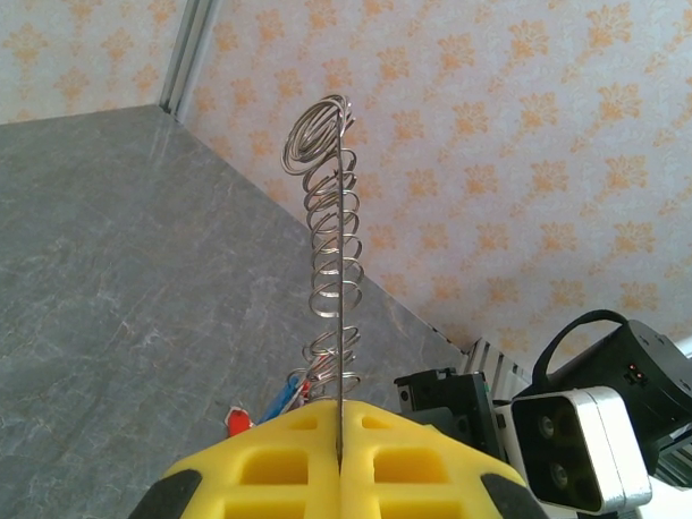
Input: What is the Euclidean distance between pixel (129,24) and pixel (624,209) in inches? Answer in JSON.
Output: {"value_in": 30.8}
Input: What is the Euclidean distance between pixel (34,264) and pixel (462,19) in inches? Answer in JSON.
Output: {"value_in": 24.3}
Input: What is the Euclidean distance between pixel (567,159) and pixel (655,507) in inches? Answer in JSON.
Output: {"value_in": 21.8}
Input: Depth of pixel (668,322) from the viewer in inches? Answer in JSON.
Output: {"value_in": 25.8}
Input: I want to know how far pixel (655,507) is from the camera. Report lengths in inches. Answer in JSON.
Output: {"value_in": 6.5}
Input: Verify: pixel (129,24) has smaller depth from the camera than pixel (34,264). Answer in JSON.
Output: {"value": false}
